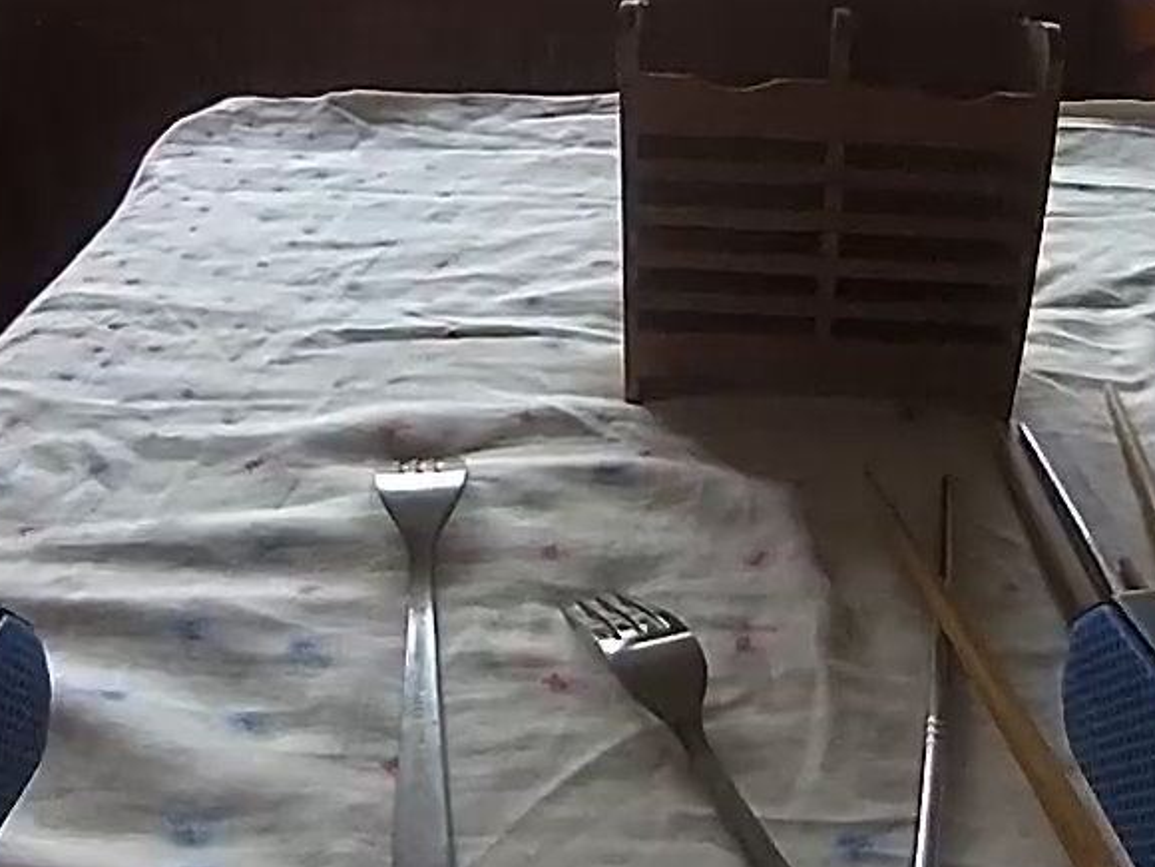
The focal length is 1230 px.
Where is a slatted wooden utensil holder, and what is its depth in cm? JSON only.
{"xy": [833, 90], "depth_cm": 38.4}
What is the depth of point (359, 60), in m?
1.492
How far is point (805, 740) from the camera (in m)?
0.271
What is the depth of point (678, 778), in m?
0.261
